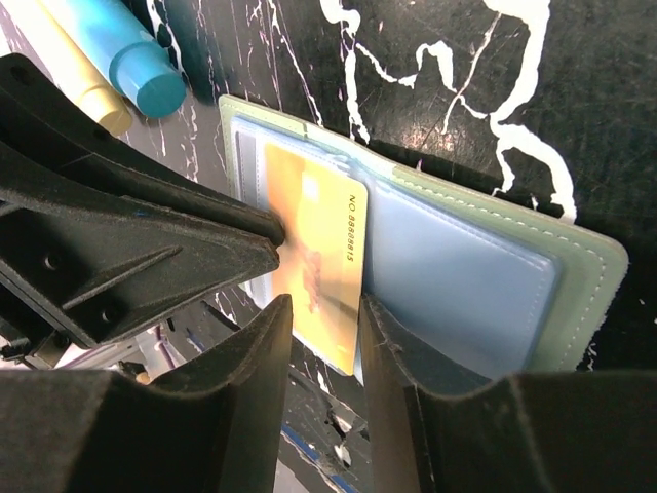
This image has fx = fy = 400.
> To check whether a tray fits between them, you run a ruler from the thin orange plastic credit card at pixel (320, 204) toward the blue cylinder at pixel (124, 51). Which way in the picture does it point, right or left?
Left
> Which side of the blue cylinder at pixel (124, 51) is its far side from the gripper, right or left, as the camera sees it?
Left
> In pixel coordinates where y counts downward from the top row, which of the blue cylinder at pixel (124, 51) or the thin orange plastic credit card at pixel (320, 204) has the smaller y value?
The blue cylinder
